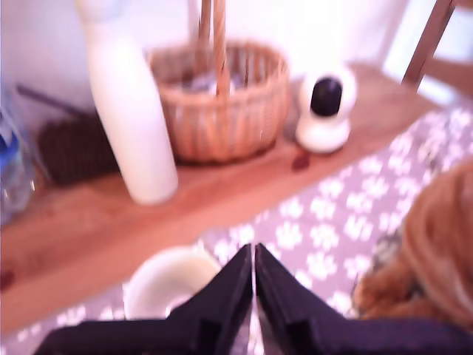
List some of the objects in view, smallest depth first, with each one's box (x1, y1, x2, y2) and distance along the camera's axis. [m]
white cup: [124, 245, 222, 320]; 0.313 m
white bottle: [76, 0, 178, 205]; 0.348 m
floral tablecloth: [1, 109, 473, 355]; 0.397 m
wicker basket: [148, 0, 290, 163]; 0.436 m
white security camera: [296, 64, 357, 153]; 0.448 m
dark brown brush: [38, 113, 119, 186]; 0.492 m
wooden chair: [403, 0, 473, 97]; 0.630 m

